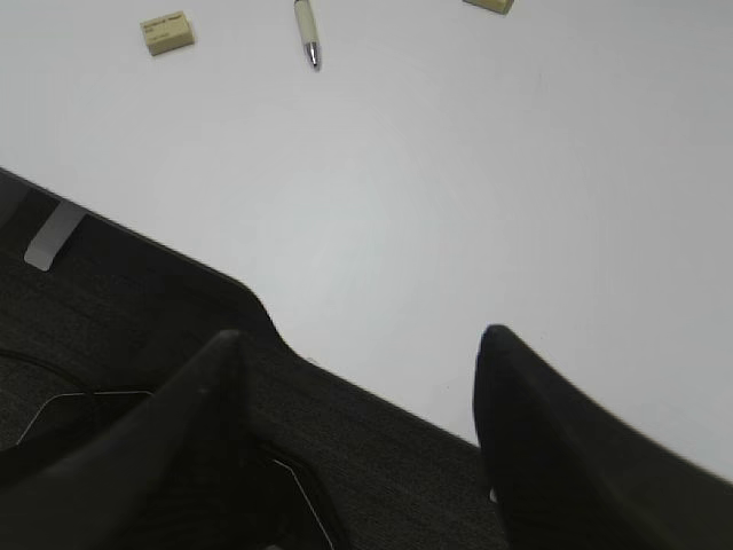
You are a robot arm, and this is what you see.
Depth comparison of pixel [250, 331] and pixel [149, 435]: the farther is pixel [250, 331].
Depth comparison of pixel [338, 95] and pixel [266, 424]: the farther is pixel [266, 424].
Depth comparison of pixel [297, 401] and pixel [297, 229]: the farther is pixel [297, 401].
By my estimate, pixel [456, 524] is 968 mm from the camera.
